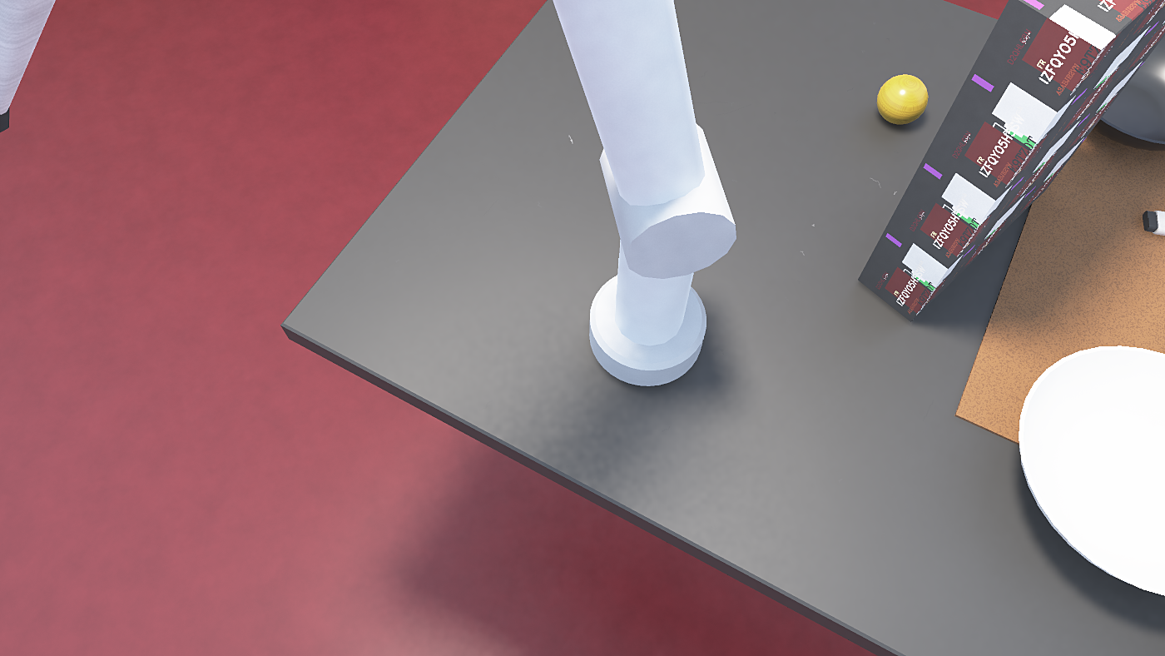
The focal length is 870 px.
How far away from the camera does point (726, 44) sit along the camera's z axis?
0.837 metres

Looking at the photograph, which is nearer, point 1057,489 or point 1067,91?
point 1067,91

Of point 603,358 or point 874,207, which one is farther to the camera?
point 874,207

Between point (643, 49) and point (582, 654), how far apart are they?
113.3cm

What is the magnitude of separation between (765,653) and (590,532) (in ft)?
1.065

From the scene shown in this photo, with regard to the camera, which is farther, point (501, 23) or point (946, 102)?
point (501, 23)

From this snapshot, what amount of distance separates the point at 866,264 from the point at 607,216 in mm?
214

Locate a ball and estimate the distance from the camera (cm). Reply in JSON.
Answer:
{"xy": [902, 99], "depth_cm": 75.7}

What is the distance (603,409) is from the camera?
65.5 cm

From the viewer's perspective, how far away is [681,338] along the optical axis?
25.38 inches

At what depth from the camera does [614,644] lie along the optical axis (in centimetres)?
133.8

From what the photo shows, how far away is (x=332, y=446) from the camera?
1488mm

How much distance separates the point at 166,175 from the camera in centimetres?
176.2

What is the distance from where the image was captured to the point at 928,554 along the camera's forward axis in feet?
1.985

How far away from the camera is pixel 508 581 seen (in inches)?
54.43

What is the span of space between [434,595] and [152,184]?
1.021 meters

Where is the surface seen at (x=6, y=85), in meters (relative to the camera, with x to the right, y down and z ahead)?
(-0.238, -0.100, 0.360)

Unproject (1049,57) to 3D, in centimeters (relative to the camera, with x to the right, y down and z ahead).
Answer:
(24.8, -14.3, 46.3)
